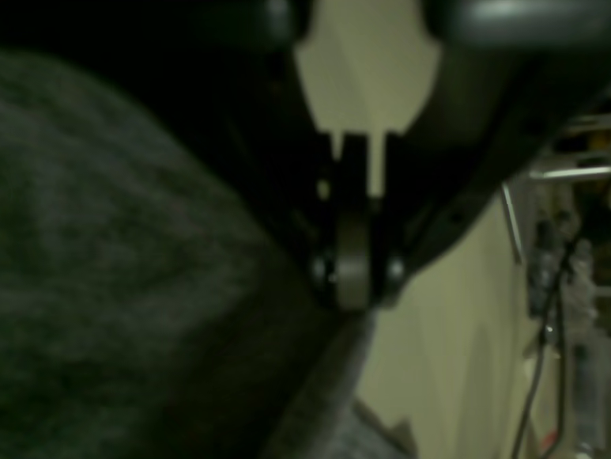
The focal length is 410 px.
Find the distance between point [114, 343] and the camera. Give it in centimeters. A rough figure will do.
15 cm
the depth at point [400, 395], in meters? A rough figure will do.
0.31 m
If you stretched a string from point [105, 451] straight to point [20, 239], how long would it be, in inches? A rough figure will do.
3 in
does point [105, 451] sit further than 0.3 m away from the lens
no
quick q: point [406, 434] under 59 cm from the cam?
yes
